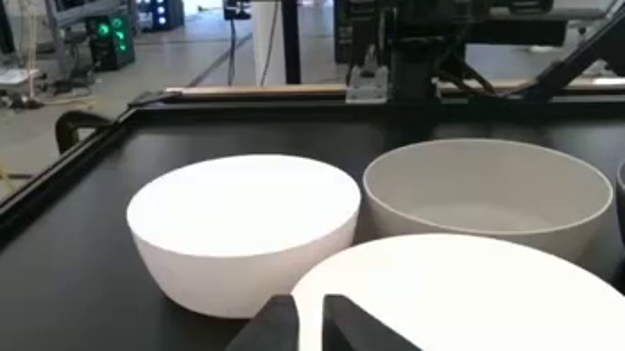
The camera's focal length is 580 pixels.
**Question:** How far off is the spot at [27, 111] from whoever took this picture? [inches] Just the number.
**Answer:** 153.0

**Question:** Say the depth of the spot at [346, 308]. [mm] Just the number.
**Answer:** 98

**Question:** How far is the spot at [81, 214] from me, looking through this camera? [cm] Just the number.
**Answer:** 52.3

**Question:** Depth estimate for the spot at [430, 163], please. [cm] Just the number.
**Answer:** 48.1

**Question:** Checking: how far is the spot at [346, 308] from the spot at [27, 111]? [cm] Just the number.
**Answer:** 430.2

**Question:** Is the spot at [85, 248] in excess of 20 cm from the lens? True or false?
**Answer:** true

